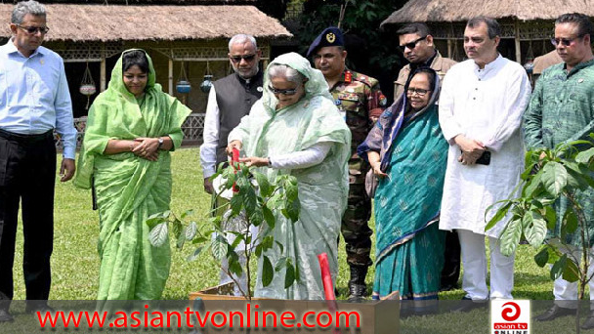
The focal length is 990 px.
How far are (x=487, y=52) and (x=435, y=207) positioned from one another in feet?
3.52

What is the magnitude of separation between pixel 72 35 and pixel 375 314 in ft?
51.7

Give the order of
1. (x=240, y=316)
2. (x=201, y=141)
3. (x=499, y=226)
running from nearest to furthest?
1. (x=240, y=316)
2. (x=499, y=226)
3. (x=201, y=141)

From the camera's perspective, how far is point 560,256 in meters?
4.56

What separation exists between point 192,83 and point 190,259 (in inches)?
748

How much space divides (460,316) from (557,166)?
8.09 feet

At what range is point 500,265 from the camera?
21.3 feet

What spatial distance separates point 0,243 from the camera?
21.2 ft

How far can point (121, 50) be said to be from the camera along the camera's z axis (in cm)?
2186

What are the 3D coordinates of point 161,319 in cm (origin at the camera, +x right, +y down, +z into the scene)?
(-86, 98, 630)

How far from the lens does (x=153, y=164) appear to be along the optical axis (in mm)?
6648

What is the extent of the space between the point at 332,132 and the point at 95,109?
1.89m

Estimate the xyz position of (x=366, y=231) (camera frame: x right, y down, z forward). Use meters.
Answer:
(0.51, 0.47, 7.18)

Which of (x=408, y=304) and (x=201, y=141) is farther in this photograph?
(x=201, y=141)

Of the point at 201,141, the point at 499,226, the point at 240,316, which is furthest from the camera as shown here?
the point at 201,141

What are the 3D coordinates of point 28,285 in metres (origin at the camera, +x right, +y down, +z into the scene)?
(-1.82, 0.81, 6.70)

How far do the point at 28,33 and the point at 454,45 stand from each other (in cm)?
1937

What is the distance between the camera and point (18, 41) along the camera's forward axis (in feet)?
21.1

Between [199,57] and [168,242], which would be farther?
[199,57]

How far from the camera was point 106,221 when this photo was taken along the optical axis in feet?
21.6

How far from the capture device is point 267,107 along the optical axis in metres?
5.68

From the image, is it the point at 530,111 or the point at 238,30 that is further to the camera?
the point at 238,30

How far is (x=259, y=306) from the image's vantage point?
5.37 metres
